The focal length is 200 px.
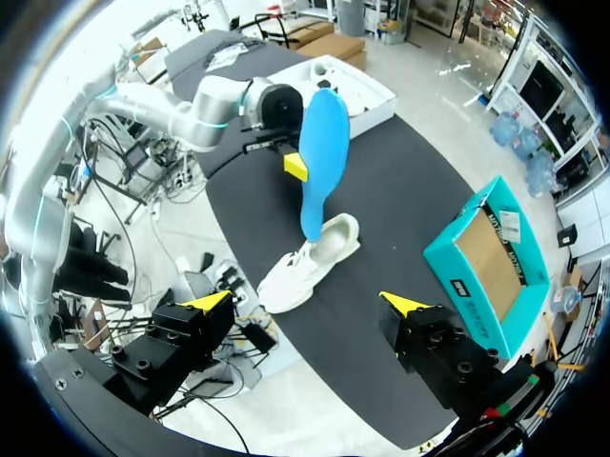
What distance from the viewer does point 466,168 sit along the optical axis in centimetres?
131.4

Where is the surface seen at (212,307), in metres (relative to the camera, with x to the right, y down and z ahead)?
(-0.044, 0.038, 0.081)

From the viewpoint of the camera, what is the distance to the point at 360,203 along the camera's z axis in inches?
20.60

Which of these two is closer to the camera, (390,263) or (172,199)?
(390,263)

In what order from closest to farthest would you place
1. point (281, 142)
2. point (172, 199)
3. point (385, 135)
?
point (281, 142) < point (385, 135) < point (172, 199)

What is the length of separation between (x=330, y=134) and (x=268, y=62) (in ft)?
3.339

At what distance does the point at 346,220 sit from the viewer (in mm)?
410

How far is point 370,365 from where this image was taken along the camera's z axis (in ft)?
1.322

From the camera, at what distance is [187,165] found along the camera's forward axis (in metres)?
1.590

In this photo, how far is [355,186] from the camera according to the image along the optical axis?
53.9 cm

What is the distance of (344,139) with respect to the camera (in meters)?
0.160

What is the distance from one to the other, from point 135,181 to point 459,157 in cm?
295.5

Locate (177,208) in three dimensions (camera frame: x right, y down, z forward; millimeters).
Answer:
(-1116, -134, 1493)

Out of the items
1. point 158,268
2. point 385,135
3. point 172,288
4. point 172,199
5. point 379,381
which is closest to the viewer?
point 379,381

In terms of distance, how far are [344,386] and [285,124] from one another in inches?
23.79

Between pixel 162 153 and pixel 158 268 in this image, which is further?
pixel 162 153

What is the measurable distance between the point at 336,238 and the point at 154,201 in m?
1.897

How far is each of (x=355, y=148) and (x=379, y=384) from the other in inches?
26.91

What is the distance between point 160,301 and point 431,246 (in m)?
1.201

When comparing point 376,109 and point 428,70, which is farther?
point 428,70

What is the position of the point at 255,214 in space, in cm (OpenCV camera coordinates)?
(-14.1, -2.7, 55.0)

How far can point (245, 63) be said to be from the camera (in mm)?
831

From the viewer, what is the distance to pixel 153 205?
152.7 centimetres
